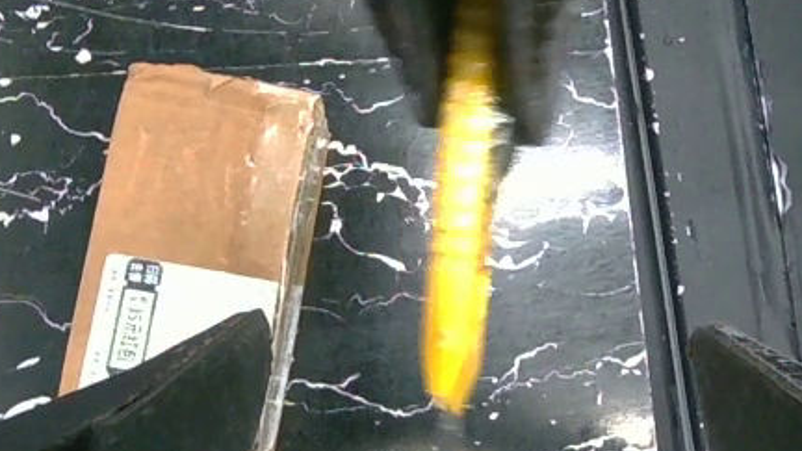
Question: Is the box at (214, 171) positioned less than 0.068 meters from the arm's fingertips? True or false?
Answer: false

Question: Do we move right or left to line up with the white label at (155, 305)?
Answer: left

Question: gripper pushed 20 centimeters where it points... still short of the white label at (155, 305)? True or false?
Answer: false

